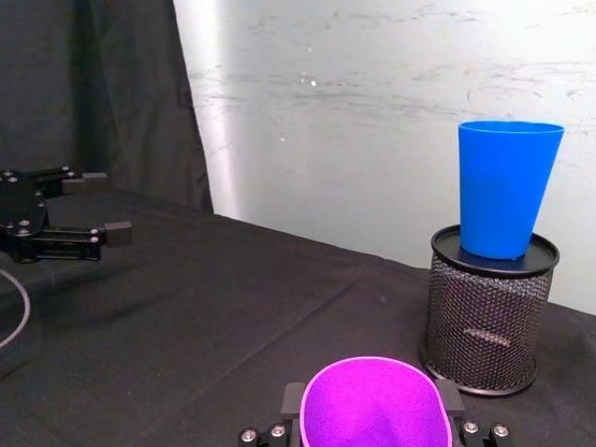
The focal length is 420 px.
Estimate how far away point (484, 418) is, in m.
0.276
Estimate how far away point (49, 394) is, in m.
0.291
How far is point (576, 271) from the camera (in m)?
0.669
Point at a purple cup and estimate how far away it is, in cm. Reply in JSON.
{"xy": [375, 427], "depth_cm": 16.7}
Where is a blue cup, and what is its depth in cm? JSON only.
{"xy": [506, 156], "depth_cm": 24.3}
